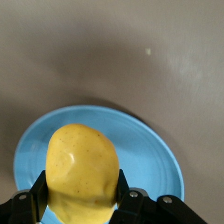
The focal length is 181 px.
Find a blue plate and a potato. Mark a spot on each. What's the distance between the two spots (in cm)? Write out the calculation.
Blue plate: at (149, 154), depth ≈ 19.7 cm
Potato: at (81, 173), depth ≈ 12.5 cm
Gap in the image plane ≈ 6.9 cm
Depth gap = 19.7 − 12.5 = 7.2 cm
Total distance = √(gap in the image plane² + depth gap²) = √(6.9² + 7.2²) = 10.0 cm
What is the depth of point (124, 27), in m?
0.174
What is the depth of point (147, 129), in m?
0.183
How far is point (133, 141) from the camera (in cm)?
19.7
